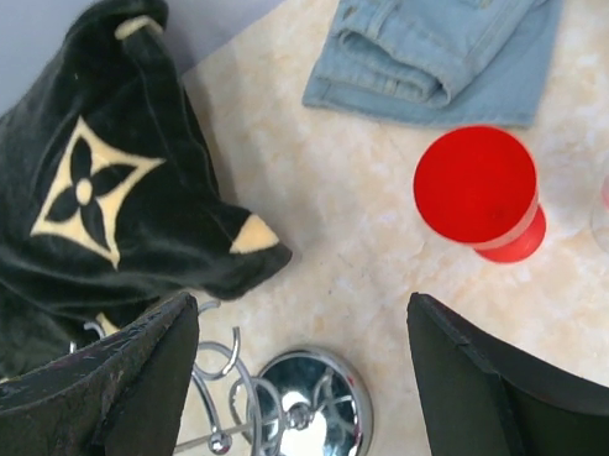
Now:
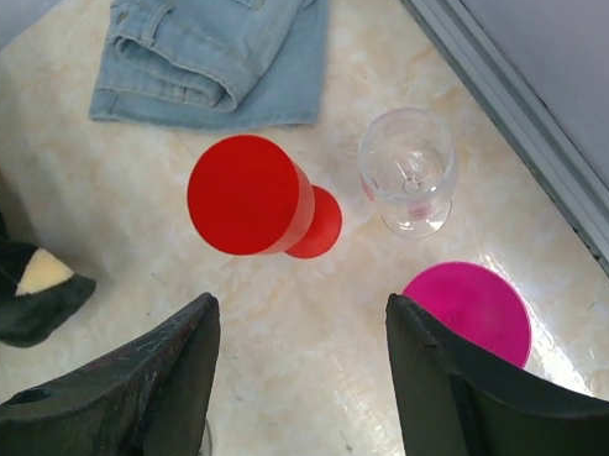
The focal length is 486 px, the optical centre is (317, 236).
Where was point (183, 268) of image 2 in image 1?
[370, 254]
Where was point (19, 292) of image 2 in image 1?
[232, 249]
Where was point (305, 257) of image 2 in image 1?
[499, 262]
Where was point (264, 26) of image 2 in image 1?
[489, 25]
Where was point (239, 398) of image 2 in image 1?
[407, 390]
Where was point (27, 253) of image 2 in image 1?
[243, 217]
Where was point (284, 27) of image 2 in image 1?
[511, 27]
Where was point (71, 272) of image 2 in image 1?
[276, 239]
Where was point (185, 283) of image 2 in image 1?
[370, 268]
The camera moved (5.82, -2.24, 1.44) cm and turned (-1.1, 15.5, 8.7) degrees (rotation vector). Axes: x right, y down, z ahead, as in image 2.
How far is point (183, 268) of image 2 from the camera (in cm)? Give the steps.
Same point in image 1: (370, 254)
Lens distortion: small
Corrected for the turn = (370, 254) rotated by (1.1, -15.5, -8.7) degrees = (240, 247)
Shift in x = 240 - 183 = 57 px
Pixels from centre = 240 - 317 = -77 px
Depth = (focal length * move right - pixels from centre * move ahead) / shift = (486 * 5.82 - (-77) * 1.44) / 57 = (2828.52 - (-110.88)) / 57 = 2939.4 / 57 = 51.6 cm
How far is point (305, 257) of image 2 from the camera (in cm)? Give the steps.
Same point in image 1: (499, 262)
Lens distortion: small
Corrected for the turn = (499, 262) rotated by (1.1, -15.5, -8.7) degrees = (361, 235)
Shift in x = 361 - 305 = 56 px
Pixels from centre = 361 - 317 = 44 px
Depth = (focal length * move right - pixels from centre * move ahead) / shift = (486 * 5.82 - 44 * 1.44) / 56 = (2828.52 - 63.36) / 56 = 2765.16 / 56 = 49.4 cm
